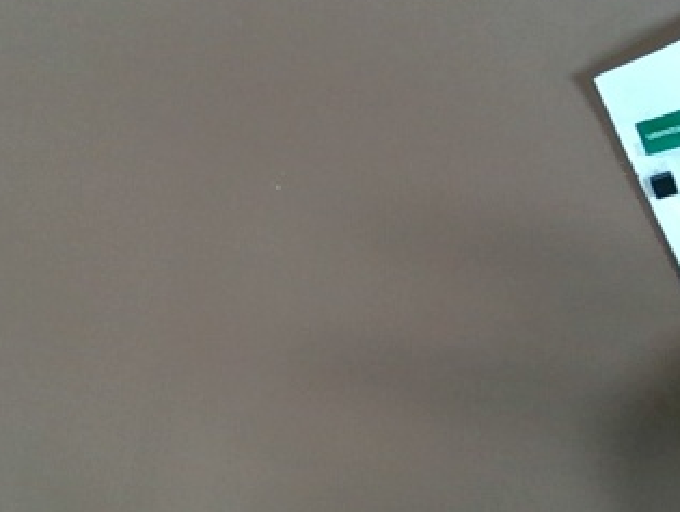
the spot at (646, 50) depth (from camera): 532mm
the spot at (3, 68) depth (from camera): 508mm
the spot at (469, 115) depth (from camera): 538mm
the spot at (316, 476) depth (from camera): 619mm
the spot at (674, 338) depth (from camera): 599mm
the spot at (311, 338) depth (from camera): 582mm
the spot at (391, 122) range from camera: 535mm
